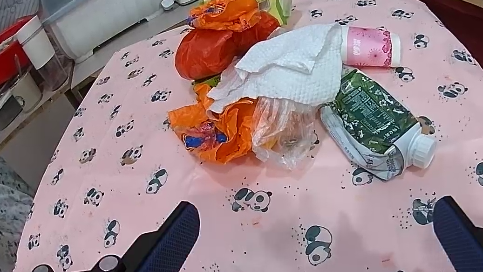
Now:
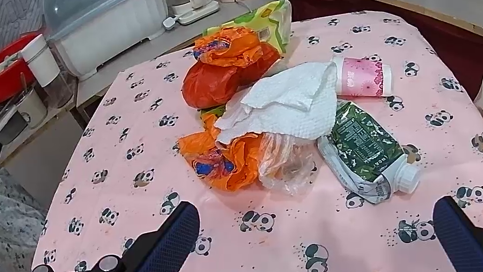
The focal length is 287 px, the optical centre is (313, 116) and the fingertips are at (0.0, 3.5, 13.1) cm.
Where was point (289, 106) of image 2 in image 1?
[288, 69]
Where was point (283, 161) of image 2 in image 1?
[280, 129]
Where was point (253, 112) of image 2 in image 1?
[249, 77]
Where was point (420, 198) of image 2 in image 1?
[435, 175]
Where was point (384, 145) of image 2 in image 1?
[394, 115]
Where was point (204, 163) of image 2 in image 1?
[194, 136]
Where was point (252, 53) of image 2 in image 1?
[249, 16]
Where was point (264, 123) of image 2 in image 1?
[260, 87]
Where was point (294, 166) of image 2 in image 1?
[292, 136]
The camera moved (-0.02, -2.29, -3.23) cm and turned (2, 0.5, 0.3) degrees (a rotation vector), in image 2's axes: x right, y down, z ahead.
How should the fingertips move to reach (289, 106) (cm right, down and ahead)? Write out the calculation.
Same point in image 1: (288, 69)
Lens distortion: small
Without the rotation = (288, 69) rotated by (-2, -0.5, -0.3) degrees = (285, 79)
Disparity in y = 79 − 106 = -27 px
Pixels from centre = 79 − 116 = -37 px
Depth = (focal length × move down − pixels from centre × move ahead) / disparity = (287 × (-2.29) − (-37) × (-3.23)) / (-27) = (-657.23 − 119.51) / (-27) = -776.74 / (-27) = 28.8 cm
Right of the camera = (x − centre x) × depth / focal length = (289 − 313) × 28.8 / 287 = -2.4 cm
Down from the camera = (y − centre y) × depth / focal length = (106 − 116) × 28.8 / 287 = -1.0 cm
Offset = (right, down, depth) − fingertips = (-2.4, -1.0, 28.8) − (0.0, 3.5, 13.1) = (-2.4, -4.5, 15.7) cm
Between the fingers? no
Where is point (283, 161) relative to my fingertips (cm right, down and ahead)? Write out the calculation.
Same point in image 1: (280, 129)
Lens distortion: small
Without the rotation = (280, 129) rotated by (-2, -0.5, -0.3) degrees = (277, 139)
Disparity in y = 139 − 161 = -22 px
Pixels from centre = 139 − 116 = 23 px
Depth = (focal length × move down − pixels from centre × move ahead) / disparity = (287 × (-2.29) − 23 × (-3.23)) / (-22) = (-657.23 − (-74.29)) / (-22) = -582.94 / (-22) = 26.5 cm
Right of the camera = (x − centre x) × depth / focal length = (283 − 313) × 26.5 / 287 = -2.8 cm
Down from the camera = (y − centre y) × depth / focal length = (161 − 116) × 26.5 / 287 = 4.2 cm
Offset = (right, down, depth) − fingertips = (-2.8, 4.2, 26.5) − (0.0, 3.5, 13.1) = (-2.8, 0.7, 13.4) cm
Between the fingers? no
